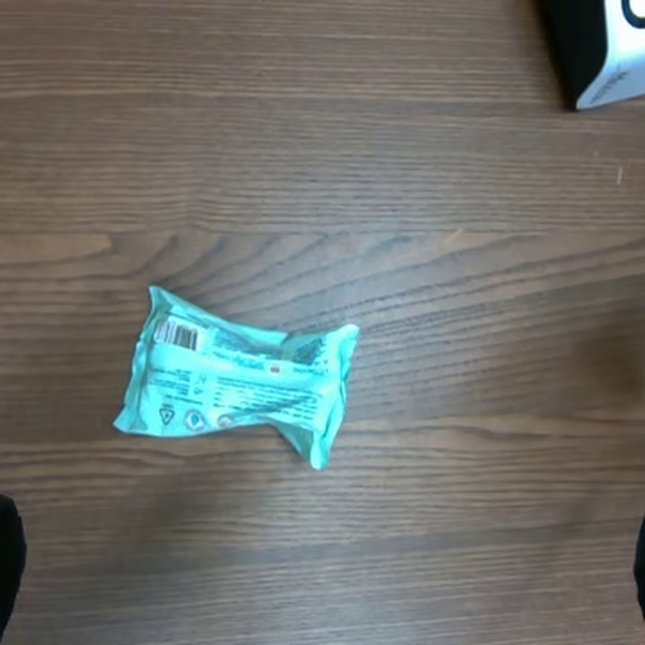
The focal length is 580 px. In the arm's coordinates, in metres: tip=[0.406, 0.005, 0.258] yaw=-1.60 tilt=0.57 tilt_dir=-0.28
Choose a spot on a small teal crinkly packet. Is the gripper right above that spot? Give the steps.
Small teal crinkly packet: pixel (239, 375)
Going straight down, the gripper lands at: (252, 424)
Error right in the picture ≈ -0.008 m
Error up in the picture ≈ 0.028 m
Picture right, in the arm's axes = (cos(yaw), sin(yaw)) = (cos(-1.60), sin(-1.60)) = (-0.029, -1.000)
Picture up, in the arm's axes = (-sin(yaw), cos(yaw)) = (1.000, -0.029)
Move = error right × picture right + error up × picture up = -0.008 × (-0.029, -1.000) + 0.028 × (1.000, -0.029) = (0.028, 0.007) m
New position = tip + move = (0.406, 0.005) + (0.028, 0.007) = (0.434, 0.012) m
Distance to move = √(0.028² + 0.007²) = 0.029 m
Lined up (within 0.02 m)? 0.029 ≥ 0.02, so no
